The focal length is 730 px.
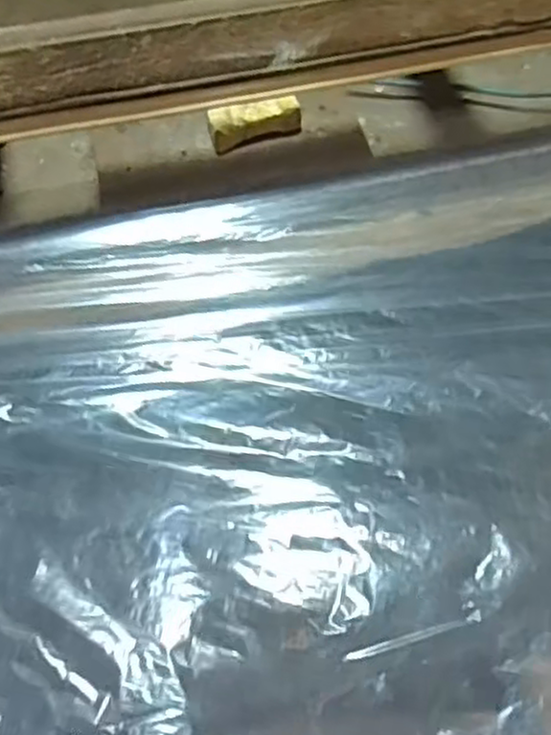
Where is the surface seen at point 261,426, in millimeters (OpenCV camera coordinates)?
(-6, 27, 330)

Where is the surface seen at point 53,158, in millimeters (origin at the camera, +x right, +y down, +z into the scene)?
(-127, -120, 417)

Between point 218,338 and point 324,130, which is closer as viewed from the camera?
point 218,338

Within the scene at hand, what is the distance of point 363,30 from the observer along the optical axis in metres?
0.306

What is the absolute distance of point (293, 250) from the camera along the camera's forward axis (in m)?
0.372

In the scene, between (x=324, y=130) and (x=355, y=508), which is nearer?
(x=355, y=508)

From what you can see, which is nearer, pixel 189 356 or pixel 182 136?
pixel 189 356

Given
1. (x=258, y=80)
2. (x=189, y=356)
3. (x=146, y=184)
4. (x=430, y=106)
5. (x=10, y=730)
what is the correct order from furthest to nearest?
(x=430, y=106), (x=146, y=184), (x=189, y=356), (x=258, y=80), (x=10, y=730)

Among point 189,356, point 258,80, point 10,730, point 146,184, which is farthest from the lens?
point 146,184

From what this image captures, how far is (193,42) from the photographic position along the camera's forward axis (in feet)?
0.980

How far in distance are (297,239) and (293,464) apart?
12.0 centimetres

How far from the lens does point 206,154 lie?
39.3cm

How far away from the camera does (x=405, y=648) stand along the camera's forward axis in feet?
0.942

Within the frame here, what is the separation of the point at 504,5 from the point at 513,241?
11.6 cm

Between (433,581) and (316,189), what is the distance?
201mm

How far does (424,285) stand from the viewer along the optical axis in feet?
1.203

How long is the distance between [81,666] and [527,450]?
0.694 ft

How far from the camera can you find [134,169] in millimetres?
388

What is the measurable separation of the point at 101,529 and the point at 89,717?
0.072 metres

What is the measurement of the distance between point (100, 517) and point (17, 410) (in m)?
0.066

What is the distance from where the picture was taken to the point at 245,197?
1.253 feet

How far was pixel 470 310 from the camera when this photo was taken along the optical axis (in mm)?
363

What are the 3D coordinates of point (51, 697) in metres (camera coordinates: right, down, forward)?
(-0.087, 0.128, 0.290)
